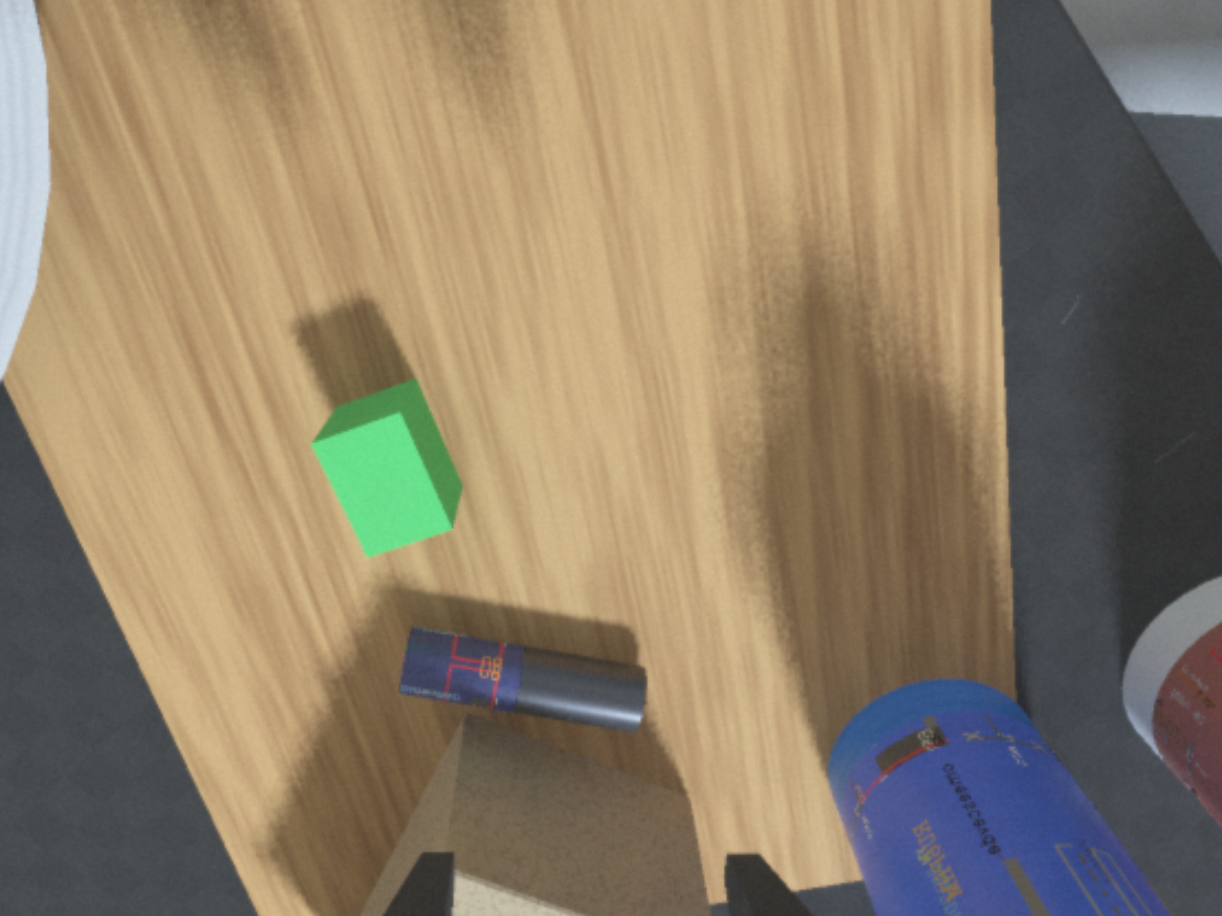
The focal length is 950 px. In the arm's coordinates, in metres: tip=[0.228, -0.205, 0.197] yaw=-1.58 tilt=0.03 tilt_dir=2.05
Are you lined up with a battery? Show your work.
Battery: pixel (522, 679)
Where the gripper would land: (577, 517)
Offset right in the picture ≈ -0.014 m
Offset up in the picture ≈ -0.040 m
Picture right, in the arm's axes = (cos(yaw), sin(yaw)) = (cos(-1.58), sin(-1.58)) = (-0.009, -1.000)
Picture up, in the arm's axes = (-sin(yaw), cos(yaw)) = (1.000, -0.009)
Move = offset right × picture right + offset up × picture up = -0.014 × (-0.009, -1.000) + (-0.040) × (1.000, -0.009) = (-0.040, 0.014) m
Target = tip + move = (0.228, -0.205) + (-0.040, 0.014) = (0.188, -0.191) m
Distance to move = √((-0.040)² + 0.014²) = 0.042 m
Lined up (within 0.02 m)? 0.042 ≥ 0.02, so no
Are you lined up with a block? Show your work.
Block: pixel (390, 467)
Where the gripper would land: (577, 517)
Offset right in the picture ≈ -0.044 m
Offset up in the picture ≈ 0.023 m
Picture right, in the arm's axes = (cos(yaw), sin(yaw)) = (cos(-1.58), sin(-1.58)) = (-0.009, -1.000)
Picture up, in the arm's axes = (-sin(yaw), cos(yaw)) = (1.000, -0.009)
Move = offset right × picture right + offset up × picture up = -0.044 × (-0.009, -1.000) + 0.023 × (1.000, -0.009) = (0.023, 0.044) m
Target = tip + move = (0.228, -0.205) + (0.023, 0.044) = (0.251, -0.161) m
Distance to move = √(0.023² + 0.044²) = 0.050 m
Lined up (within 0.02 m)? 0.050 ≥ 0.02, so no
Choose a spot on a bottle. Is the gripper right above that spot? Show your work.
Bottle: pixel (1009, 879)
Where the gripper would land: (577, 517)
Offset right in the picture ≈ 0.093 m
Offset up in the picture ≈ -0.050 m
Picture right, in the arm's axes = (cos(yaw), sin(yaw)) = (cos(-1.58), sin(-1.58)) = (-0.009, -1.000)
Picture up, in the arm's axes = (-sin(yaw), cos(yaw)) = (1.000, -0.009)
Move = offset right × picture right + offset up × picture up = 0.093 × (-0.009, -1.000) + (-0.050) × (1.000, -0.009) = (-0.051, -0.093) m
Target = tip + move = (0.228, -0.205) + (-0.051, -0.093) = (0.177, -0.298) m
Distance to move = √((-0.051)² + (-0.093)²) = 0.106 m
Lined up (within 0.02 m)? 0.106 ≥ 0.02, so no
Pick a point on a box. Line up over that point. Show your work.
Box: pixel (555, 892)
Where the gripper would land: (577, 517)
Offset right in the picture ≈ -0.003 m
Offset up in the picture ≈ -0.074 m
Picture right, in the arm's axes = (cos(yaw), sin(yaw)) = (cos(-1.58), sin(-1.58)) = (-0.009, -1.000)
Picture up, in the arm's axes = (-sin(yaw), cos(yaw)) = (1.000, -0.009)
Move = offset right × picture right + offset up × picture up = -0.003 × (-0.009, -1.000) + (-0.074) × (1.000, -0.009) = (-0.074, 0.004) m
Target = tip + move = (0.228, -0.205) + (-0.074, 0.004) = (0.154, -0.201) m
Distance to move = √((-0.074)² + 0.004²) = 0.074 m
Lined up before moving (within 0.02 m)? 0.074 ≥ 0.02, so no
